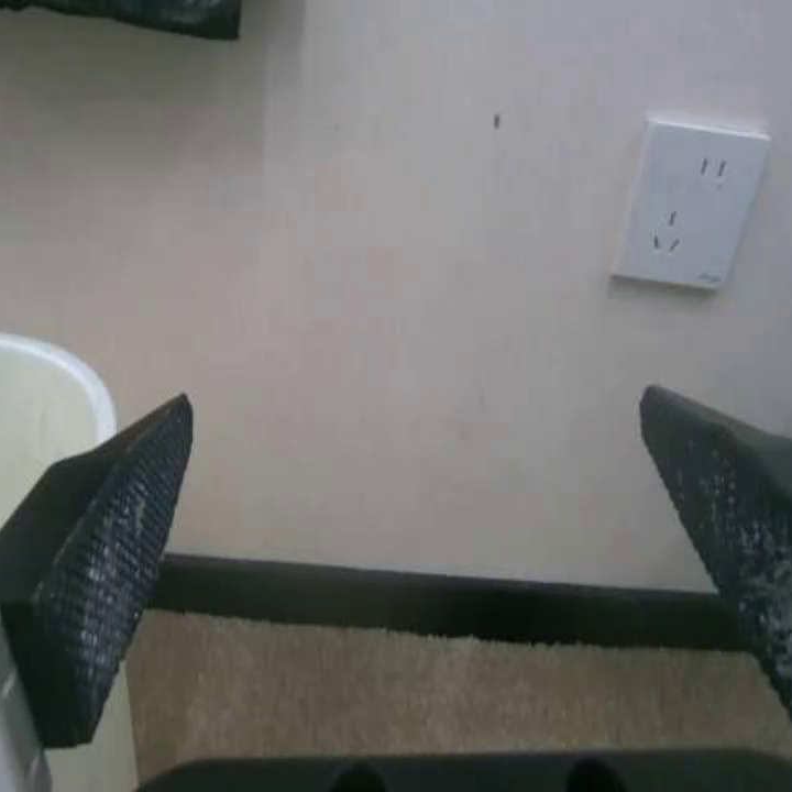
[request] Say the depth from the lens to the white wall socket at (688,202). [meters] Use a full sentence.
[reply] The z-distance from the camera to the white wall socket at (688,202) is 0.395 m.
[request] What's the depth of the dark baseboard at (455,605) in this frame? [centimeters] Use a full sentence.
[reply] The distance between the lens and the dark baseboard at (455,605) is 55.0 cm.
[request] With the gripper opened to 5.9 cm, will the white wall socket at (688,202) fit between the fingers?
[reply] No
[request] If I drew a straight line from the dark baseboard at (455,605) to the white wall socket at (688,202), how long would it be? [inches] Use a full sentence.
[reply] In the real scene, the dark baseboard at (455,605) and the white wall socket at (688,202) are separated by 13.6 in, point to point.
